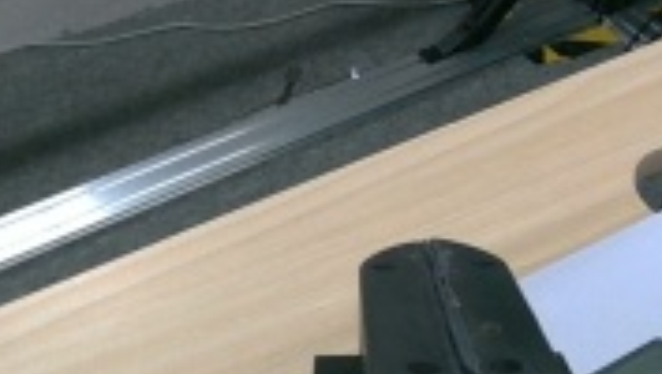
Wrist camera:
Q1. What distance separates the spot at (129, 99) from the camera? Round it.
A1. 139 centimeters or so.

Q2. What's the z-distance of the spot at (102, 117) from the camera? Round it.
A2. The spot at (102, 117) sits about 136 centimeters away.

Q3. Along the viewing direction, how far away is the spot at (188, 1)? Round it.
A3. The camera is 155 centimeters from the spot at (188, 1).

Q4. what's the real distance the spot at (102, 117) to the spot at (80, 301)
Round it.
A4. It's about 109 centimeters.

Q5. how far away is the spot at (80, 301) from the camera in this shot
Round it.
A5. Close to 32 centimeters.

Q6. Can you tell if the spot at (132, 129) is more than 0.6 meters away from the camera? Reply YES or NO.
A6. YES

